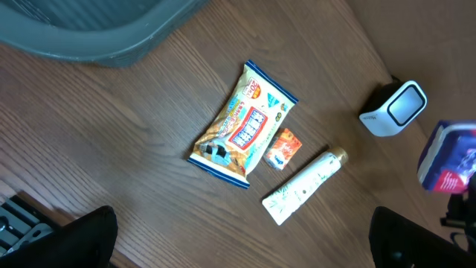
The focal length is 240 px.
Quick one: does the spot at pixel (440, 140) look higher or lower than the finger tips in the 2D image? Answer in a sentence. The spot at pixel (440, 140) is higher in the 2D image.
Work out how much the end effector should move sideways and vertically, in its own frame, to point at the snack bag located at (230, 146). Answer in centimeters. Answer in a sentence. The alignment correction needed for the snack bag located at (230, 146) in gripper coordinates is 1.6 cm left and 15.1 cm down.
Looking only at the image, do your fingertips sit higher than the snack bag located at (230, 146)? No.
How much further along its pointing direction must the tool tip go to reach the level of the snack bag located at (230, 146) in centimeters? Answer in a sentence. Measured along the approach axis, the fingertips are short of the snack bag located at (230, 146) by 33.4 cm.
